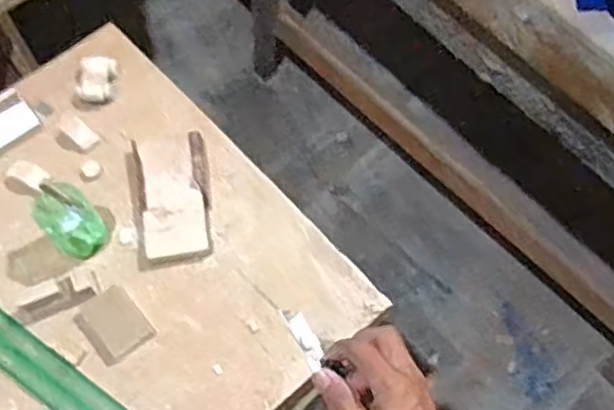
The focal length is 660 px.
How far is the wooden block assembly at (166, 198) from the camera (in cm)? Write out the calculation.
Endpoints: (167, 137), (178, 261)
Real size ≈ 14.4 cm
Apparent size = sqrt((178 - 167)^2 + (261 - 137)^2) = 124 px
Distance = focal length * real size / apparent size = 660 * 14.4 / 124 = 76.6 cm
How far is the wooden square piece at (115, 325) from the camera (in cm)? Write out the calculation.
Endpoints: (92, 296), (133, 352)
Real size ≈ 7.4 cm
Apparent size = sqrt((133 - 92)^2 + (352 - 296)^2) = 69 px
Distance = focal length * real size / apparent size = 660 * 7.4 / 69 = 70.8 cm
